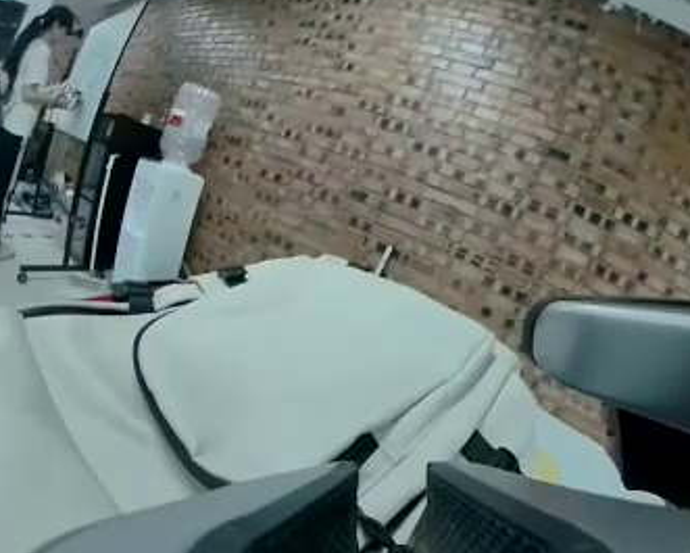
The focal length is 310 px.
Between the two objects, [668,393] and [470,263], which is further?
[470,263]

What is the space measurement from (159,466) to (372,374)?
14.7 centimetres

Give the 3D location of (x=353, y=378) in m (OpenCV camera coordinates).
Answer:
(0.005, 0.070, 0.210)

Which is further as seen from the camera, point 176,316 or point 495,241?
point 495,241

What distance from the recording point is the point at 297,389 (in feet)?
0.644

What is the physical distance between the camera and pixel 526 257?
113.9cm

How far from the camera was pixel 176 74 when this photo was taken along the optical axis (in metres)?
2.070

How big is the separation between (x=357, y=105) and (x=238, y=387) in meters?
1.546

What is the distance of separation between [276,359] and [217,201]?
1841 millimetres

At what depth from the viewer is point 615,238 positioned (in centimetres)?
97.5

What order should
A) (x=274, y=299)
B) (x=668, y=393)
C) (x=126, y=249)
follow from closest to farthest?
1. (x=668, y=393)
2. (x=274, y=299)
3. (x=126, y=249)

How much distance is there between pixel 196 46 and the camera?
6.501ft

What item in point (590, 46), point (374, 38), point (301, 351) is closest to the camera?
point (301, 351)

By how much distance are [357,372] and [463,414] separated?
0.082 meters

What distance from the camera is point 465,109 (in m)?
1.232

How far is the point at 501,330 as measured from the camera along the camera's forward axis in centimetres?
118.1

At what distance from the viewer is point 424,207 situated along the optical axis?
4.329ft

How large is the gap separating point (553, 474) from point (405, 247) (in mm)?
1101

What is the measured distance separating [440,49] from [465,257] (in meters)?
0.988

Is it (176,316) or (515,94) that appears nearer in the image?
(176,316)

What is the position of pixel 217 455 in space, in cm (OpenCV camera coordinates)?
(-7.1, 9.4, 14.9)

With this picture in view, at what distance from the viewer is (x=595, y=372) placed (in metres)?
0.067

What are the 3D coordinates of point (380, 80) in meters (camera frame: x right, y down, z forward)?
(0.149, -0.943, 1.398)
